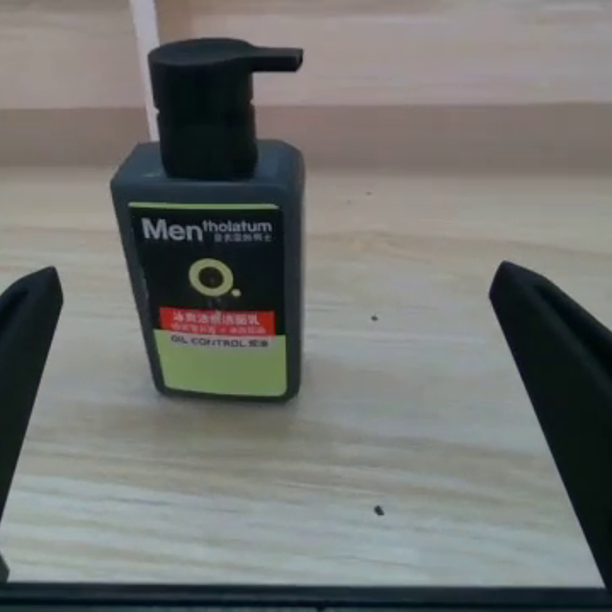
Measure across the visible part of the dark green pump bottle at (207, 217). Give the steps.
True size ≈ 14.0 cm
Edges: (207, 39), (207, 396)
Size in the image = 396 - 39 = 357 px
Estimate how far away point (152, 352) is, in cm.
23.1
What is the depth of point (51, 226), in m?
0.390
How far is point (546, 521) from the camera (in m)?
0.197
